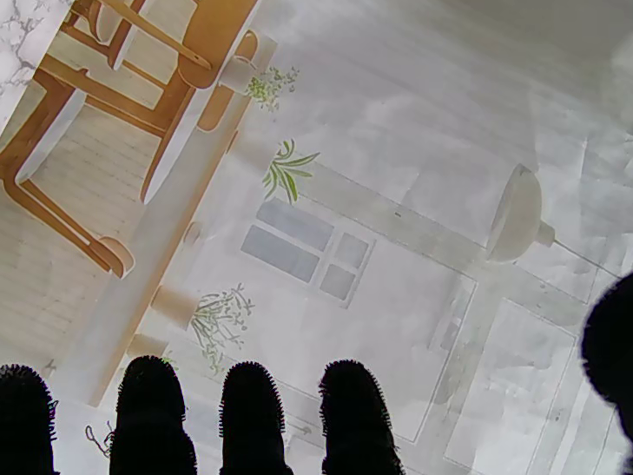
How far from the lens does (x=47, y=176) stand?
1.618 feet

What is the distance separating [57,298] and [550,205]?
0.646 metres

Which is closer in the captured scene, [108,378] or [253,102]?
[108,378]

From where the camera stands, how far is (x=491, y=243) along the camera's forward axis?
0.661 meters

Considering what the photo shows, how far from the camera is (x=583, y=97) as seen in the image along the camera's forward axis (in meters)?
0.751

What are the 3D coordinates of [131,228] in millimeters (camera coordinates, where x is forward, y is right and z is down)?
(525, -212, -10)

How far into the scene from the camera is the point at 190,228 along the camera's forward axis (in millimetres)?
549

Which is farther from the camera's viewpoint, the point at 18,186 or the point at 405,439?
the point at 405,439

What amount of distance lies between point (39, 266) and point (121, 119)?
0.190 m

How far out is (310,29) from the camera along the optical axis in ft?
2.131

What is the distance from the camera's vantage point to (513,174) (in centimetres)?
69.1

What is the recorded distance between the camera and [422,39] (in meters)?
0.705

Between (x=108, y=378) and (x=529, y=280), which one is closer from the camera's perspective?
(x=108, y=378)

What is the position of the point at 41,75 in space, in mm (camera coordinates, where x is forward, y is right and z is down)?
(493, -296, -175)

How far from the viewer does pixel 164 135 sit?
1.825ft

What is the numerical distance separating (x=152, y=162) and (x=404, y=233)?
0.325 m

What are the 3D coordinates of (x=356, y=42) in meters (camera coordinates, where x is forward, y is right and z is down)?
(0.668, 0.051, -0.260)

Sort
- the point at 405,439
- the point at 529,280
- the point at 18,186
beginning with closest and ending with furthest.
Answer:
the point at 18,186 < the point at 405,439 < the point at 529,280

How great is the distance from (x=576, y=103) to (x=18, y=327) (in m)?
0.793

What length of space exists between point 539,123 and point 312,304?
1.390ft

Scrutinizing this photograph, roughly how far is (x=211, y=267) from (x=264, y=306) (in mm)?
79

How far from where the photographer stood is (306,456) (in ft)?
1.769

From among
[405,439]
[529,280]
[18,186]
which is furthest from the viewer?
[529,280]
